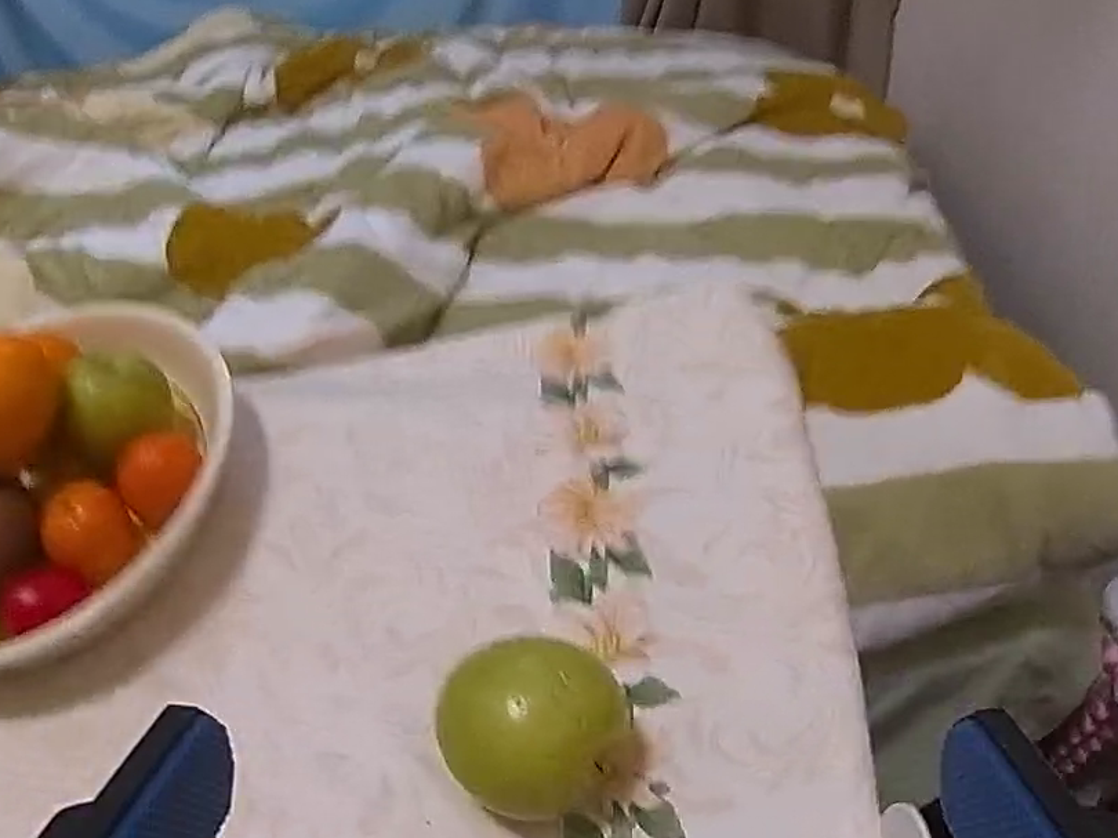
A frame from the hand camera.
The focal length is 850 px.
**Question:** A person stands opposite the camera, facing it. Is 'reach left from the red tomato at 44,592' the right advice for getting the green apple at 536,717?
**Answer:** yes

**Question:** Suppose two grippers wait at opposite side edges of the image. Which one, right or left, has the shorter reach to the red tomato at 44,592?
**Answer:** left

